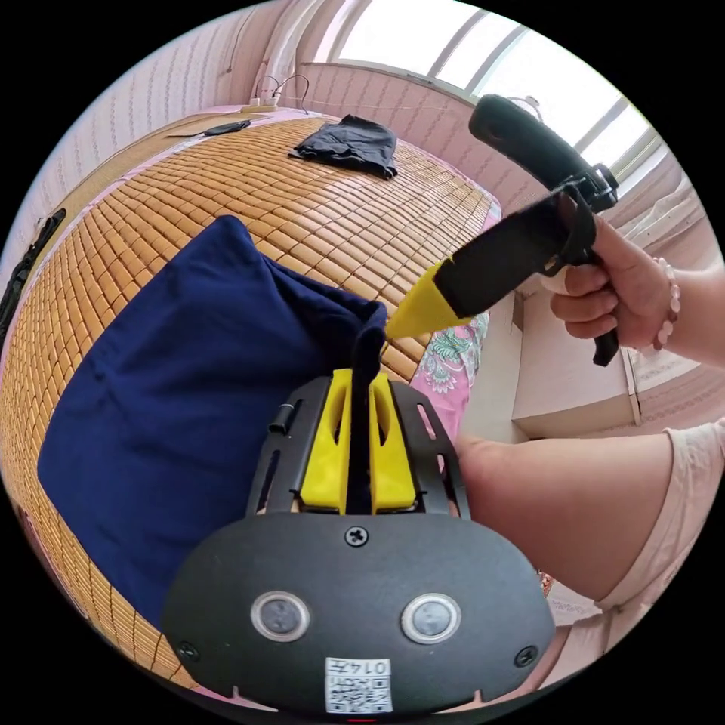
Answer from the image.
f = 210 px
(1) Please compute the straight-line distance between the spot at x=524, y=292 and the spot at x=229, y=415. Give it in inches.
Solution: 96.0 inches
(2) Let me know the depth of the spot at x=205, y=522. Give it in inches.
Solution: 5.5 inches
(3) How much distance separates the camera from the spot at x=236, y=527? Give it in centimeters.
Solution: 4.4 centimeters
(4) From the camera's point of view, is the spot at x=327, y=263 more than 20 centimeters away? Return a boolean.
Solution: True
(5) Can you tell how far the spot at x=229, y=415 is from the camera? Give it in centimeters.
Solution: 18.5 centimeters
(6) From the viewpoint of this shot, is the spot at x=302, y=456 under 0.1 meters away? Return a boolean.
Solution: True
